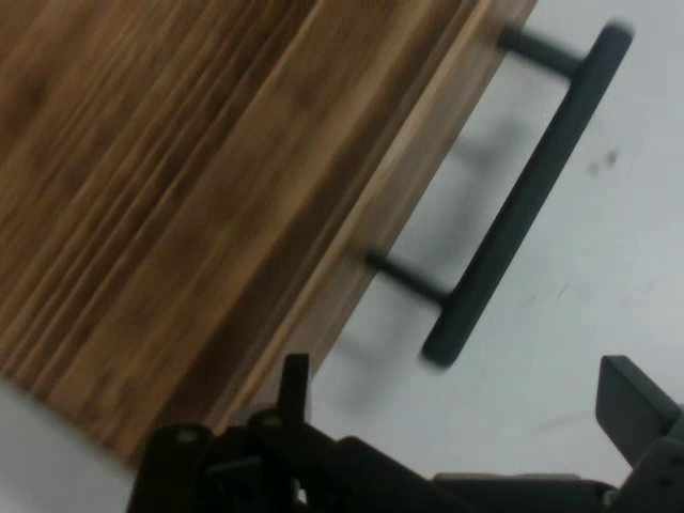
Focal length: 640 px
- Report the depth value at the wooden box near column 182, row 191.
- 23.9cm
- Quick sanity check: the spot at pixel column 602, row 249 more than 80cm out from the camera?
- No
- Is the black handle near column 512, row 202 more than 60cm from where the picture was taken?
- No
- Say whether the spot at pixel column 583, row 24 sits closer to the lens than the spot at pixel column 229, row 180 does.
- No
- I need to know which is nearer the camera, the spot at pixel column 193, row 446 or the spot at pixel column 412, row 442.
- The spot at pixel column 193, row 446
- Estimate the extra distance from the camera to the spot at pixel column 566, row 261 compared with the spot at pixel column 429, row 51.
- 11.1cm
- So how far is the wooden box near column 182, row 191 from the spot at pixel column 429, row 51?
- 10.5cm
